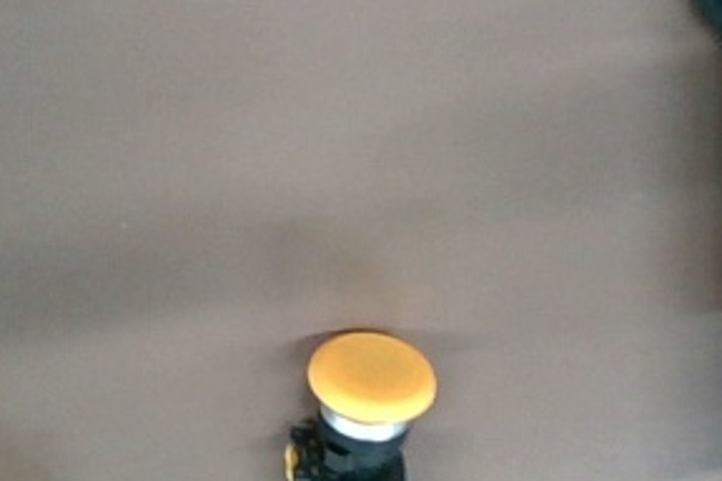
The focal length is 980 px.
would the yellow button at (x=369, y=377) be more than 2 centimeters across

Yep

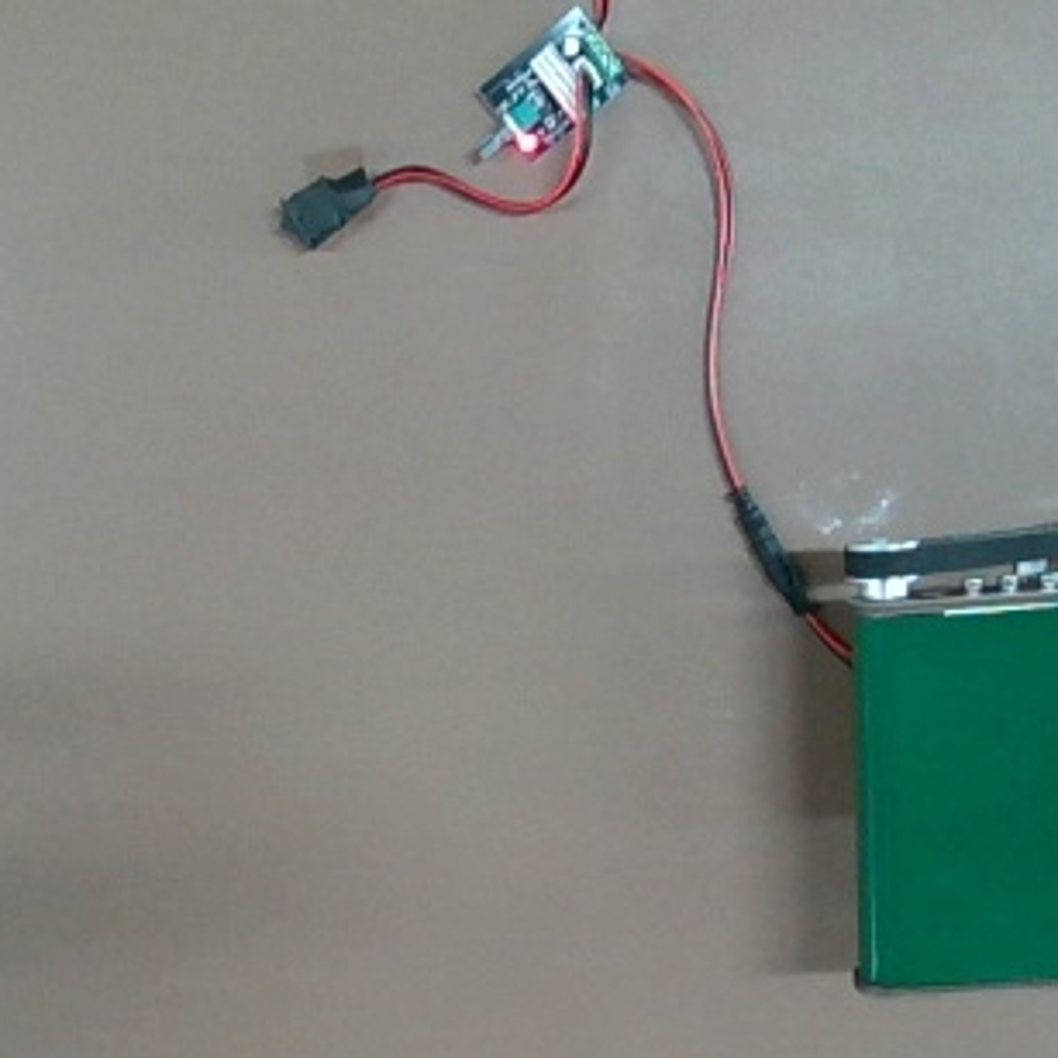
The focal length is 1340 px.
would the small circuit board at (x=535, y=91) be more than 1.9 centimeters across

Yep

